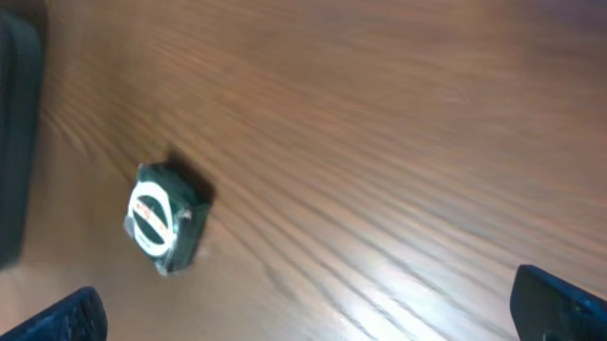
[request] Give me the range from the camera to the spot at pixel x=435, y=20.
[reply] approximately 19.5 cm
[request] Which is the closer of the two, the spot at pixel x=475, y=5 or the spot at pixel x=148, y=85?
[reply] the spot at pixel x=475, y=5
[request] How far from the camera would you say the spot at pixel x=48, y=302 is?
[reply] approximately 47.3 cm
[request] Which sits closer to the camera, the spot at pixel x=345, y=90 or the spot at pixel x=91, y=66, in this frame?
[reply] the spot at pixel x=345, y=90
[request] Find the depth of the spot at pixel x=19, y=31.
[reply] approximately 42.1 cm
